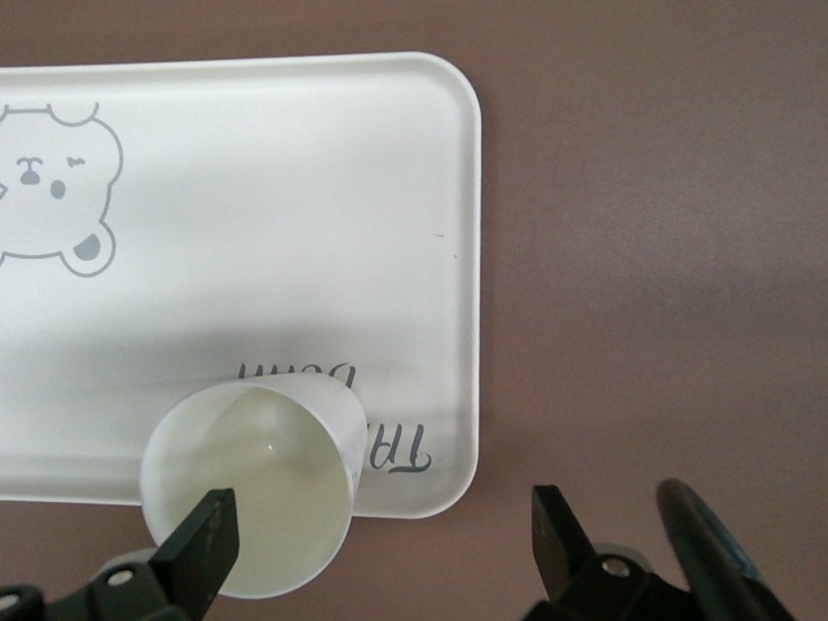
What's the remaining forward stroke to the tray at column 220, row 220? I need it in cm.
About 10.1 cm, forward only.
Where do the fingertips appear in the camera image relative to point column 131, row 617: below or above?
In the camera image, the fingertips are above point column 131, row 617.
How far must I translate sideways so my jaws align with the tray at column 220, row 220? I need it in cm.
Roughly 8.8 cm left for the tray at column 220, row 220.
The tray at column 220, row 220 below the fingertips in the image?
No.
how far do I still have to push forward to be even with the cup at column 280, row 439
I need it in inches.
Approximately 3.5 in.
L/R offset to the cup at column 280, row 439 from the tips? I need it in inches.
Close to 2.3 in left.
